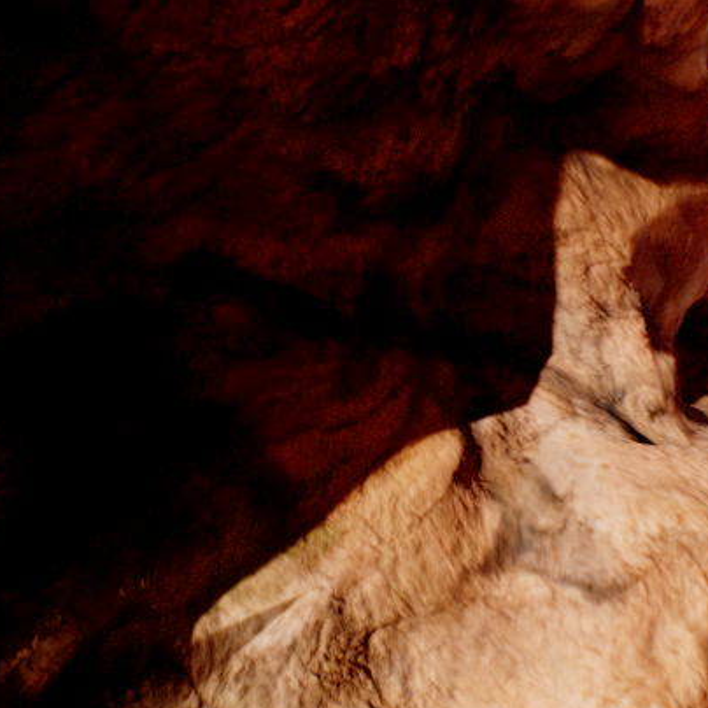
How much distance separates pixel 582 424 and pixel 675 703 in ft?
5.40

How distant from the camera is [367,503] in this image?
10.9 ft

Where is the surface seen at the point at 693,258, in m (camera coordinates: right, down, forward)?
(3.43, -0.98, 5.70)

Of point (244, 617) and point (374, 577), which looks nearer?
point (244, 617)

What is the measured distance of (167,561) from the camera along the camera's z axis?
267 centimetres

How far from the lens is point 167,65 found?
3.30 metres

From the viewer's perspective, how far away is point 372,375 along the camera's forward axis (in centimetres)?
352

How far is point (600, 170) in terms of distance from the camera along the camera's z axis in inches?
196

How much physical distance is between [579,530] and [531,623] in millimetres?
614

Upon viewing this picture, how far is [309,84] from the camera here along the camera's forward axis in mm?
3739

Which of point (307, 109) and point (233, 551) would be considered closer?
point (233, 551)

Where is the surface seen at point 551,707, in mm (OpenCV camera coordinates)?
(1037, 1854, 3096)

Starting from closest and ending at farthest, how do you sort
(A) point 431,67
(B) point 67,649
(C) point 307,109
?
1. (B) point 67,649
2. (C) point 307,109
3. (A) point 431,67

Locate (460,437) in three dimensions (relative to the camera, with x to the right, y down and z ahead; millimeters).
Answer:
(680, 527, 3660)

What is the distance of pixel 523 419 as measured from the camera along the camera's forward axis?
12.8ft

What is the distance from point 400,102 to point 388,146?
338 millimetres

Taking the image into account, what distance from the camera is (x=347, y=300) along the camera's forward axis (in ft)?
13.0

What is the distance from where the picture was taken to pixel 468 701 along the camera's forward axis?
9.83ft

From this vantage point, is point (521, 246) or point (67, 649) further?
point (521, 246)

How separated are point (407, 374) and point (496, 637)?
1.57 m

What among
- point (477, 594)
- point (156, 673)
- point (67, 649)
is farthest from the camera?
point (477, 594)

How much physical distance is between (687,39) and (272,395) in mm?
5459

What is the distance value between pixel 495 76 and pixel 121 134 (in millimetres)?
3030
